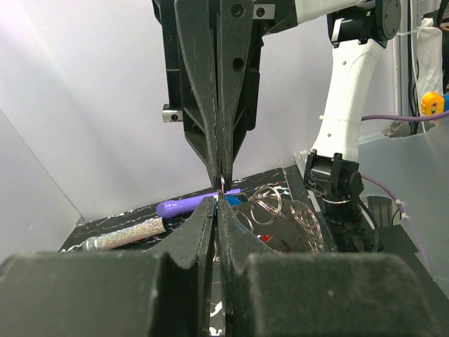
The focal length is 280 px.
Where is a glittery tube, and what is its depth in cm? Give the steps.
Location: (151, 227)
Edges: (82, 248), (162, 224)
Span in the image = √((162 − 82)² + (248 − 224)²) = 84 px
True span ≈ 22.3 cm
Distance from the camera = focal length × true span ÷ span in the image = 280 × 22.3 ÷ 84 = 74.3 cm
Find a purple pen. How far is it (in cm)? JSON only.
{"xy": [170, 208], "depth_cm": 72.6}
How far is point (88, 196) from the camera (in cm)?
90.6
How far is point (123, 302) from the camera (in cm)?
3.1
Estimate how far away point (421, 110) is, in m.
0.68
